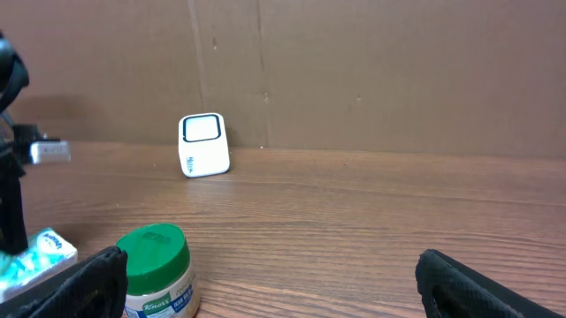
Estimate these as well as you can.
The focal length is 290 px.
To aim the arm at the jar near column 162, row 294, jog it 101 millimetres left and 134 millimetres down.
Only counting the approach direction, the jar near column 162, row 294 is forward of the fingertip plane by 99 millimetres.
